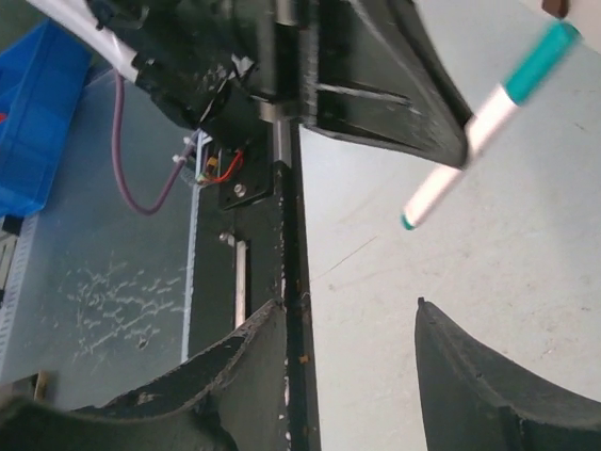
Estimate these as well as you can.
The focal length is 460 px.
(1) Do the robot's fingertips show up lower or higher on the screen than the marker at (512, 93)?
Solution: lower
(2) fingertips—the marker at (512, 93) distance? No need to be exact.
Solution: 11 cm
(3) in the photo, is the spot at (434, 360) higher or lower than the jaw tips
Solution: lower
